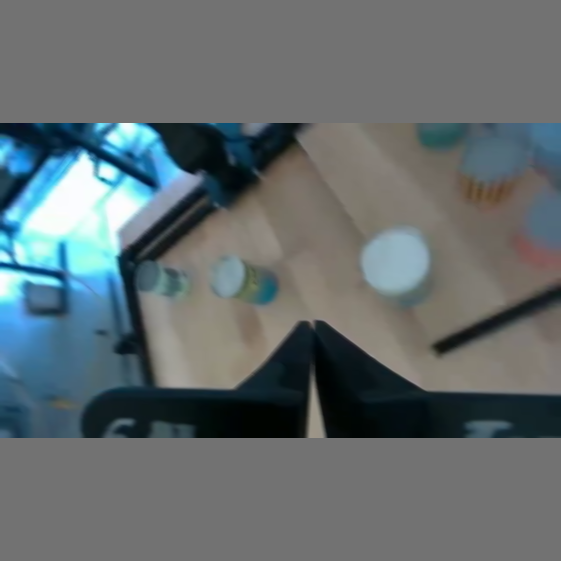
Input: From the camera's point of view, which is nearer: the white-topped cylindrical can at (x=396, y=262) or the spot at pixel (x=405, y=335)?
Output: the white-topped cylindrical can at (x=396, y=262)
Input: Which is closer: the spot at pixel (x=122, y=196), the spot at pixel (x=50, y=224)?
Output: the spot at pixel (x=122, y=196)
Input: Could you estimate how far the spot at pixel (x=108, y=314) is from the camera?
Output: 2.22 meters
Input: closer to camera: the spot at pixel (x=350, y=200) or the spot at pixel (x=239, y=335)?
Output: the spot at pixel (x=350, y=200)
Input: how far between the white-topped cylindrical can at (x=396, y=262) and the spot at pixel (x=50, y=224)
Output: 3.84 meters
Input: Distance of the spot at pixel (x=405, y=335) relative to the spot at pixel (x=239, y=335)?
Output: 0.28 meters
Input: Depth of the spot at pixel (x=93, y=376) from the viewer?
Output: 2.16 meters
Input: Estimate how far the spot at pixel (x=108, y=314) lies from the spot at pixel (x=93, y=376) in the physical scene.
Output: 0.49 meters
